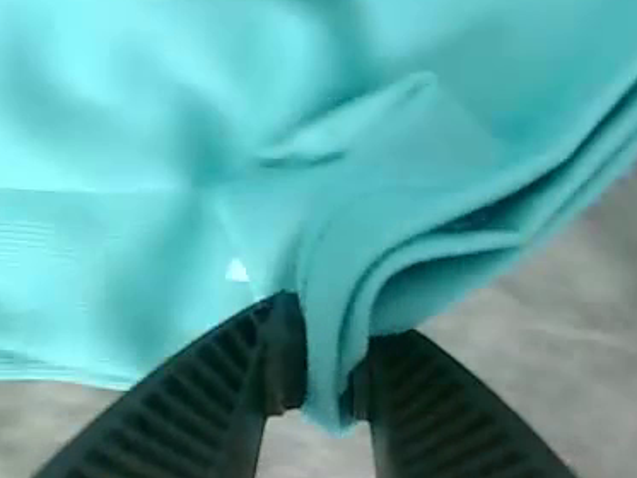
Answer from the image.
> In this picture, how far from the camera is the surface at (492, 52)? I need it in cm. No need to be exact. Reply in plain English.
The camera is separated from the surface at (492, 52) by 15 centimeters.
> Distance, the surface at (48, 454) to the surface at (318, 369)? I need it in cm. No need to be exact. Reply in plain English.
Straight-line distance, the surface at (48, 454) to the surface at (318, 369): 10 centimeters.
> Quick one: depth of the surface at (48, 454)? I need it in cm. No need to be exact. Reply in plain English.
The surface at (48, 454) sits 19 centimeters from the camera.
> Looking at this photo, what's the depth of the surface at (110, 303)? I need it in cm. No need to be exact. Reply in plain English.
The z-distance from the camera to the surface at (110, 303) is 16 centimeters.
